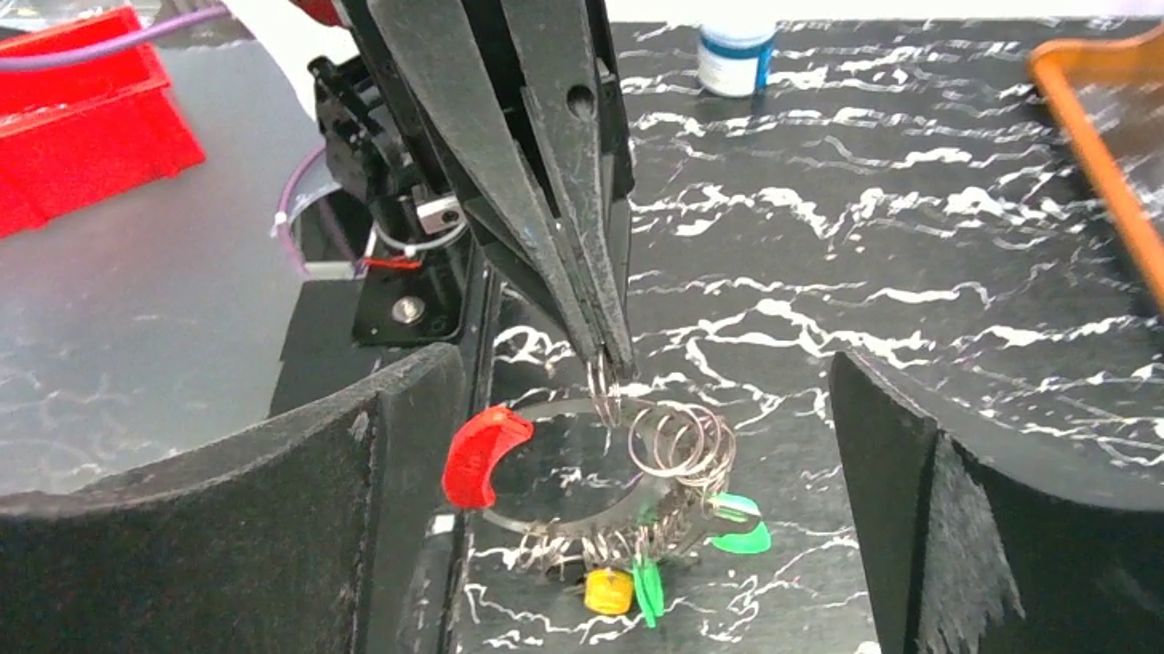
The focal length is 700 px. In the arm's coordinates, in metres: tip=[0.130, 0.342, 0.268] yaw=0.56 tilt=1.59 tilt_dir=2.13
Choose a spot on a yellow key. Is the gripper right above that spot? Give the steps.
Yellow key: at (609, 589)
Going straight down, the gripper lands at: (646, 650)
Offset right in the image ≈ -0.018 m
Offset up in the image ≈ 0.021 m
Image right, in the arm's axes = (cos(yaw), sin(yaw)) = (cos(0.56), sin(0.56)) = (0.847, 0.531)
Image up, in the arm's axes = (-sin(yaw), cos(yaw)) = (-0.531, 0.847)
Move = offset right * image right + offset up * image up = -0.018 * (0.847, 0.531) + 0.021 * (-0.531, 0.847) = (-0.026, 0.008) m
New position = tip + move = (0.130, 0.342) + (-0.026, 0.008) = (0.104, 0.350) m
Length of the move = sqrt((-0.026)^2 + 0.008^2) = 0.027 m
Lined up (within 0.02 m)? 0.027 >= 0.02, so no
